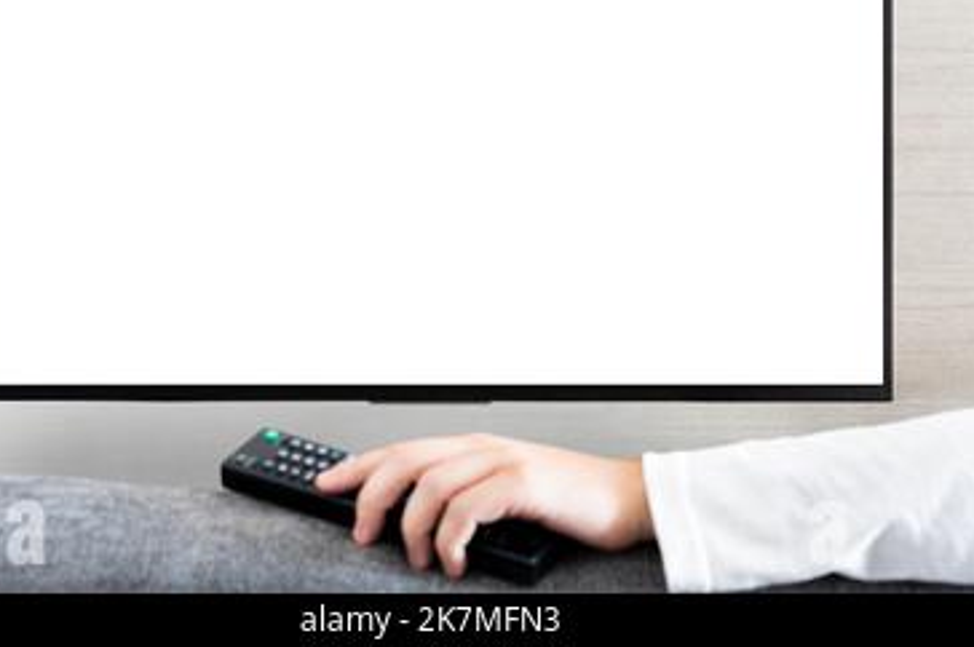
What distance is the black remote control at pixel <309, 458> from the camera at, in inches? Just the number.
32
